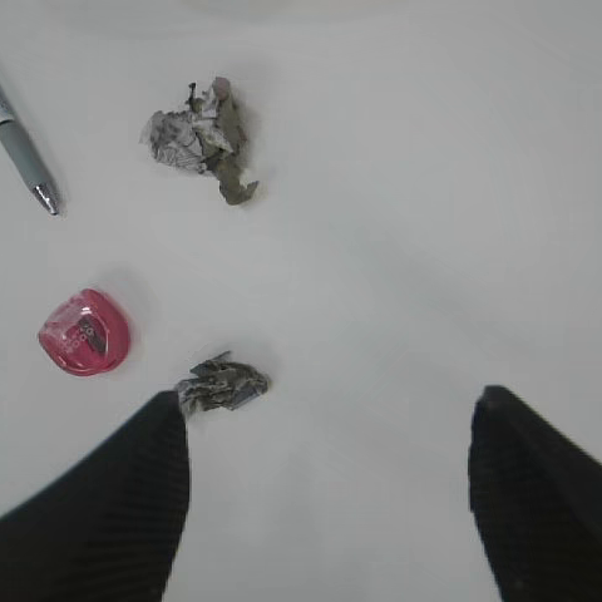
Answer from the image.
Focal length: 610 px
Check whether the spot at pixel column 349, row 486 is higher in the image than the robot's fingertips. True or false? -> false
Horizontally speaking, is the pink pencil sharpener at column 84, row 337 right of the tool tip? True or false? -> false
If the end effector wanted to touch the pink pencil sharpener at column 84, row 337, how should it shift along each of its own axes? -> left by 11.7 cm, down by 8.2 cm, forward by 17.2 cm
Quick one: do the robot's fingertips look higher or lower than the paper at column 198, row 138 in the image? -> lower
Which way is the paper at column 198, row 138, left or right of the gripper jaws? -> left
